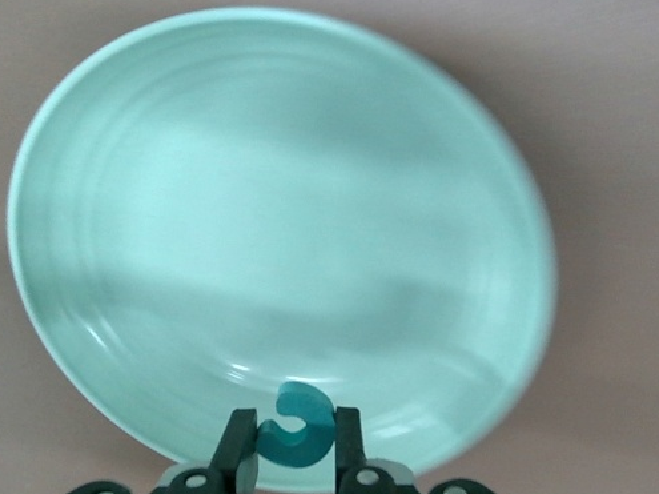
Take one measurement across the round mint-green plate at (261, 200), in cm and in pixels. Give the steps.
Physical size ≈ 19.1 cm
Edge pixels: (9, 225), (551, 249)
Size in pixels = √((551 - 9)² + (249 - 225)²) = 543 px
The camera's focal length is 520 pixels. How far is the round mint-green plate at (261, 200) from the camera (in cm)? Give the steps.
Distance from the camera = focal length × physical size / size in pixels = 520 × 19.1 / 543 = 18.3 cm
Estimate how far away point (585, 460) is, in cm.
23.4
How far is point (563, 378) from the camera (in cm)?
21.7
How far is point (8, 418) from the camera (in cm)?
27.2
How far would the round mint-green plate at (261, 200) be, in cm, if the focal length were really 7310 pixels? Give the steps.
Distance from the camera = focal length × physical size / size in pixels = 7310 × 19.1 / 543 = 257.1 cm
